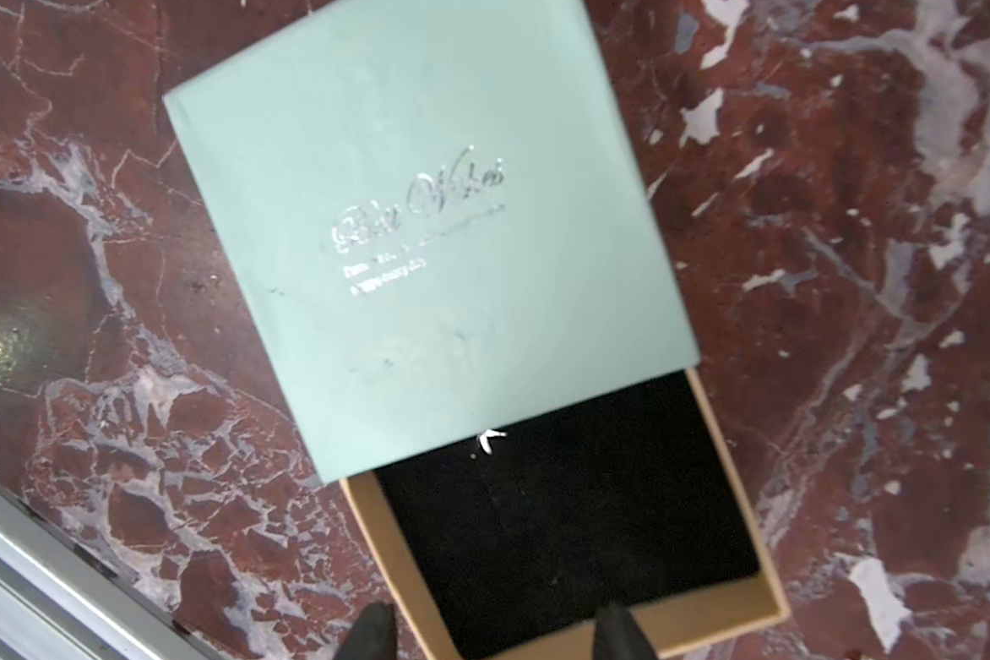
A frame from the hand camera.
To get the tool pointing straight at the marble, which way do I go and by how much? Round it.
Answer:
0.11 metres right and 0.08 metres up.
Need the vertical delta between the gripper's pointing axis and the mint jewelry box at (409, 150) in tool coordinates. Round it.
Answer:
0.06 metres up.
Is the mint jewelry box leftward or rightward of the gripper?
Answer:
Left.
